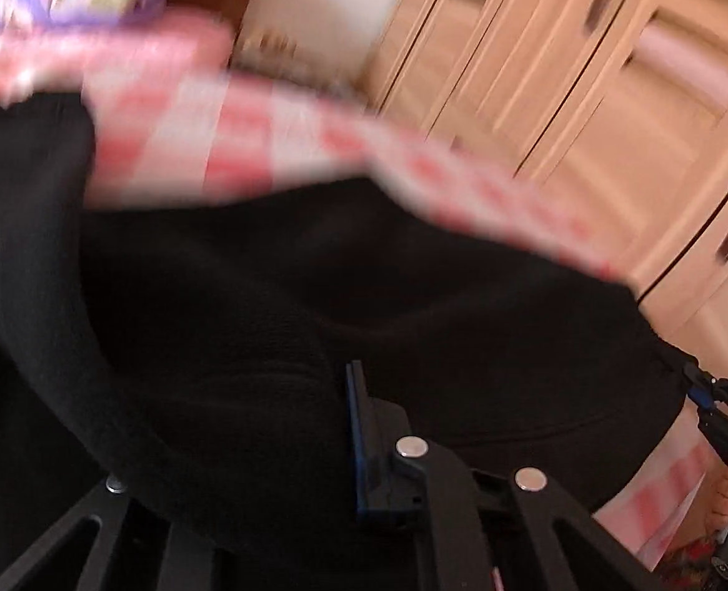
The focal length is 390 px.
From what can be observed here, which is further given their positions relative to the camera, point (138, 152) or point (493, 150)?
point (493, 150)

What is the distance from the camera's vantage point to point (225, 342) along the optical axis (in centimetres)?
14.4

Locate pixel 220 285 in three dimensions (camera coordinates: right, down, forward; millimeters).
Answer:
(-61, -4, 158)

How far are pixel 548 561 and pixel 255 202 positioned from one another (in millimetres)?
236

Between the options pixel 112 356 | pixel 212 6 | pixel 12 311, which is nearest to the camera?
pixel 12 311

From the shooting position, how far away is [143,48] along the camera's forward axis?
69.7 centimetres

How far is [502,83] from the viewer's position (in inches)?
32.98

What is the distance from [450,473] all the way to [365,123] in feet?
1.61

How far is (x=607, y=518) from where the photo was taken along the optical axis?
0.22 m

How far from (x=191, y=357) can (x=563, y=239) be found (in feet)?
1.81

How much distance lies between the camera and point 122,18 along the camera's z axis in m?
0.68

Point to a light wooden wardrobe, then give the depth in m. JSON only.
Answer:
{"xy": [611, 57], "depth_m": 0.542}

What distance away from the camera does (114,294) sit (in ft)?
0.46

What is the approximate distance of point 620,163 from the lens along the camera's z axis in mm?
557

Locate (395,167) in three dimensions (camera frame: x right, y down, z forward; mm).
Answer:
(38, -144, 419)

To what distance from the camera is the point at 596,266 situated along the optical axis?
534mm

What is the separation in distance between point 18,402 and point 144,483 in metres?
0.11

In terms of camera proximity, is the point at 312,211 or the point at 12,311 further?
the point at 312,211

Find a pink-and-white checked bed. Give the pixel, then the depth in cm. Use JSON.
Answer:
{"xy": [217, 131], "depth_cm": 32.6}
